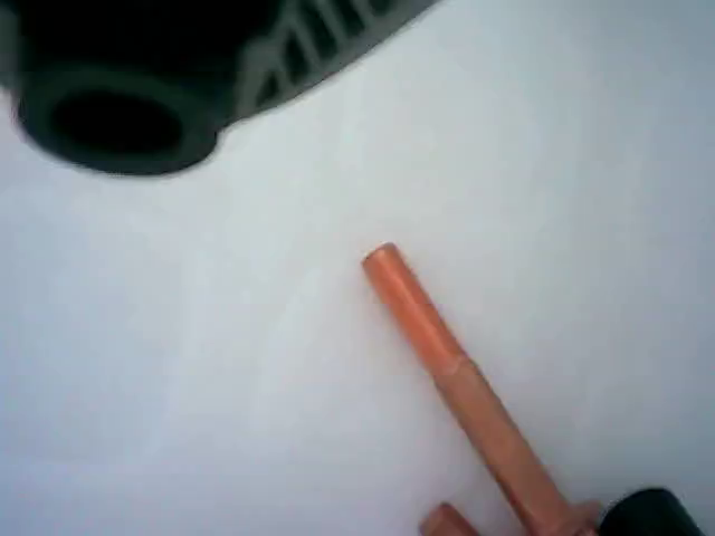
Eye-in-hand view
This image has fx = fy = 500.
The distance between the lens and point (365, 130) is 23 cm.
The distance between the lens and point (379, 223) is 24 cm.
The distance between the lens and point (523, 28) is 23 cm.
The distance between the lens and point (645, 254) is 25 cm.
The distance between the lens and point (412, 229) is 24 cm.
